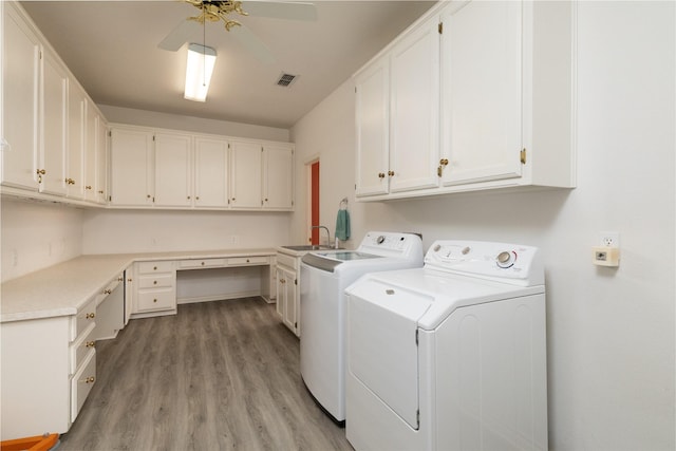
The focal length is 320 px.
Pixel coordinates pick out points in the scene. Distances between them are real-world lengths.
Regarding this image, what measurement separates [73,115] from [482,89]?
295 cm

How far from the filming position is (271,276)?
446 centimetres

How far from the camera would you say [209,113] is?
4348mm

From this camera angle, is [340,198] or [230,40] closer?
[230,40]

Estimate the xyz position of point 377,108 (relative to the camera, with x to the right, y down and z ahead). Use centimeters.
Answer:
(28, -83, 225)

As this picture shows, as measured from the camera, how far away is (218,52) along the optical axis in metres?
2.75

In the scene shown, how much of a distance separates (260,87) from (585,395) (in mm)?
3646

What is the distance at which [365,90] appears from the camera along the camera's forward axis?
2.38m

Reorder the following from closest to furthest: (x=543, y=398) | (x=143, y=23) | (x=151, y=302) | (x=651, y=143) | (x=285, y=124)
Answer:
1. (x=651, y=143)
2. (x=543, y=398)
3. (x=143, y=23)
4. (x=151, y=302)
5. (x=285, y=124)

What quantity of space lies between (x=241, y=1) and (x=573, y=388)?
2.45 metres

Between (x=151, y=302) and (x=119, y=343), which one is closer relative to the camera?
(x=119, y=343)

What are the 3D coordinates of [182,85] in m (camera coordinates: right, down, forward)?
(-1.68, -1.52, 3.43)

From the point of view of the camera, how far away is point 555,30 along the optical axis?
4.42 feet

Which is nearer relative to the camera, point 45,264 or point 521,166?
point 521,166

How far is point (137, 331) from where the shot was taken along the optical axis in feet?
11.2

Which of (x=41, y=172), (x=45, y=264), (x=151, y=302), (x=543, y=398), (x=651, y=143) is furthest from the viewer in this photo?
(x=151, y=302)

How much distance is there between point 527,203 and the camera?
1617mm

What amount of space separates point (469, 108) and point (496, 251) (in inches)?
28.1

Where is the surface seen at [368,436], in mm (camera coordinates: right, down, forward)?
(145, 1019, 1535)

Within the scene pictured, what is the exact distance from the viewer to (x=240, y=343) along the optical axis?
3115 millimetres

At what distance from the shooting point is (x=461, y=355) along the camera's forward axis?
1.22 meters

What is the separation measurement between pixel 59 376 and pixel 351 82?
10.4 feet

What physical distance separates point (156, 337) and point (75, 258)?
1.42 meters
